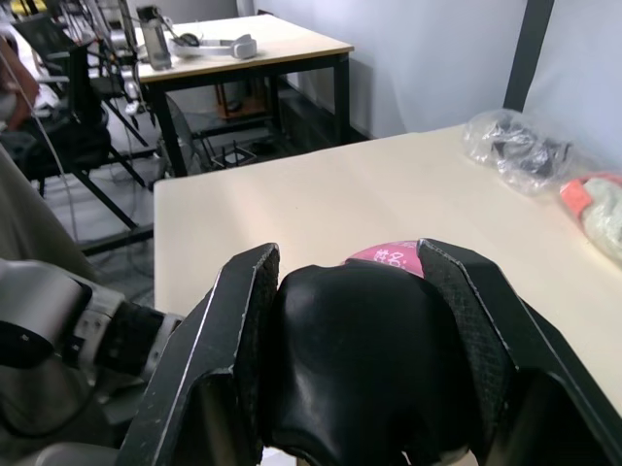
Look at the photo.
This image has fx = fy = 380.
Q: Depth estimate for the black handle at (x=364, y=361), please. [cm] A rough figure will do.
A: The estimated depth of the black handle at (x=364, y=361) from the camera is 7 cm.
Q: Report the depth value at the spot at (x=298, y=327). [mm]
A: Measured from the camera, the spot at (x=298, y=327) is 73 mm away.
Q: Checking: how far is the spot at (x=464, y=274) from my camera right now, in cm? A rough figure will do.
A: The distance from the camera to the spot at (x=464, y=274) is 7 cm.
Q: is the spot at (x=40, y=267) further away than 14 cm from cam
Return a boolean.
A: true
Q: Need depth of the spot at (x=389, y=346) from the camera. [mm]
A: The range from the camera to the spot at (x=389, y=346) is 69 mm.
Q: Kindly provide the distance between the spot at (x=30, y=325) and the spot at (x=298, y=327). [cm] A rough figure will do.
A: A string stretched from the spot at (x=30, y=325) to the spot at (x=298, y=327) would measure 30 cm.
